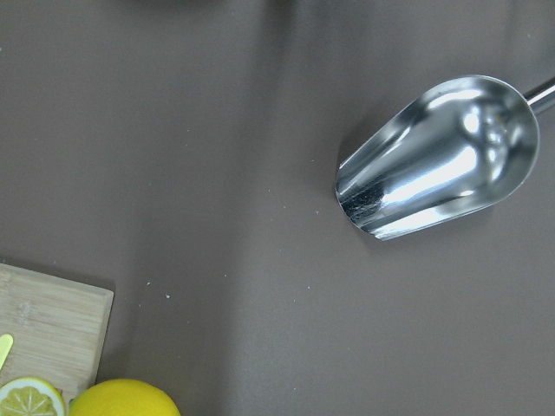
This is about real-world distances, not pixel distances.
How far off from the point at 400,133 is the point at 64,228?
287 mm

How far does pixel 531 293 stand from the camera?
338mm

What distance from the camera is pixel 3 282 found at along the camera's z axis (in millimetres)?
324

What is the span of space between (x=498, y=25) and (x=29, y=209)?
1.379 ft

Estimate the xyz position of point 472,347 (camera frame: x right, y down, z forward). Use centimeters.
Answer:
(16.5, 12.0, 34.1)

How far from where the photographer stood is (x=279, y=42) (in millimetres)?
331

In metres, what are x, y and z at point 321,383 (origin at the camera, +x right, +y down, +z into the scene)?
(0.036, 0.151, 0.343)

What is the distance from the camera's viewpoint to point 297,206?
1.104 feet

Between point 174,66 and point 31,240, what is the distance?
7.51 inches

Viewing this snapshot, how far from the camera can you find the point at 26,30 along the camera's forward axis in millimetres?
332

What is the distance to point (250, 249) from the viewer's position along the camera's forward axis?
0.339 metres

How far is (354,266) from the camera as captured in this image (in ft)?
1.111

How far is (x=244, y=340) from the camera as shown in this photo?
0.342m

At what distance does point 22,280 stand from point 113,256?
0.232 feet

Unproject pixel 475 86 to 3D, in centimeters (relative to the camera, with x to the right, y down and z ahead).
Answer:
(14.5, -8.8, 29.4)

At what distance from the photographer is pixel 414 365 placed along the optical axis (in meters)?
0.341

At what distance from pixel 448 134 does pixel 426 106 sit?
0.094ft

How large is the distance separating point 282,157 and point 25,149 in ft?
0.709
